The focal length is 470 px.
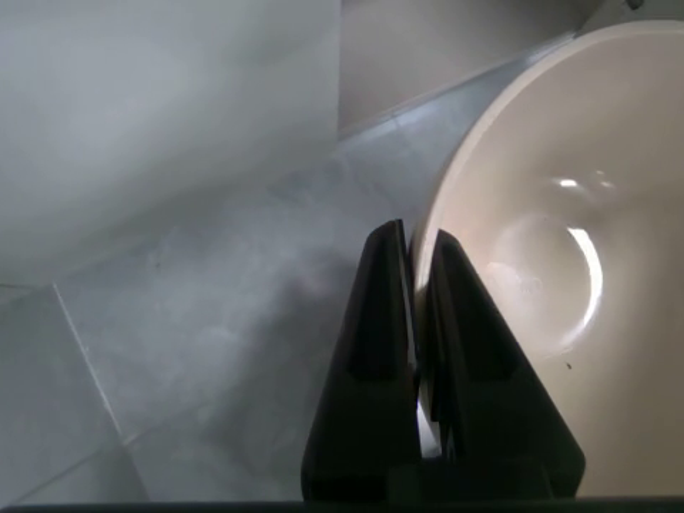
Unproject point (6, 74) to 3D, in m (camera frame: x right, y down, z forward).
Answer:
(-0.163, -0.088, 0.237)

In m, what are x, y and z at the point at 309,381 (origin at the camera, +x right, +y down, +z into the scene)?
(-0.046, 0.182, 0.679)

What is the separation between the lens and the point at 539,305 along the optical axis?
169mm

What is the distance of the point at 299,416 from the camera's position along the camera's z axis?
2.210 ft

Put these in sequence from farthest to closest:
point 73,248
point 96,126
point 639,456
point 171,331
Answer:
point 171,331
point 73,248
point 96,126
point 639,456

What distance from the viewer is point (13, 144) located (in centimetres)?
28.8

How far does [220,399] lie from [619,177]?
2.052 ft

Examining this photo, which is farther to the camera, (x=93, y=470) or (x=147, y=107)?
(x=93, y=470)

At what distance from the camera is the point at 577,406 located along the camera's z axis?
16.0 cm

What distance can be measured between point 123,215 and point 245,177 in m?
0.139

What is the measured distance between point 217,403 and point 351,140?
0.437m

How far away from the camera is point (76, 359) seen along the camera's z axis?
65.1 centimetres

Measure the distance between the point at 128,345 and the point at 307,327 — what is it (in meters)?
0.250

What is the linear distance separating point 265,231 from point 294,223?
4.4cm

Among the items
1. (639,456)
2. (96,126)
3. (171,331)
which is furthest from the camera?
(171,331)

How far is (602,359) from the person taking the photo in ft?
0.544

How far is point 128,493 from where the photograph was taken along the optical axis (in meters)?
0.621

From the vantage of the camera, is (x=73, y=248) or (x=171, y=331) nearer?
(x=73, y=248)

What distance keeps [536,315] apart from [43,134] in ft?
0.976

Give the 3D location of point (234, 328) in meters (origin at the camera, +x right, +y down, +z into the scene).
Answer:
(-0.155, 0.105, 0.683)

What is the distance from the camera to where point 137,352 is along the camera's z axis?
672mm

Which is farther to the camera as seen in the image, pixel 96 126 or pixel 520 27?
pixel 520 27

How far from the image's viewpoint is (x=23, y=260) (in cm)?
46.5
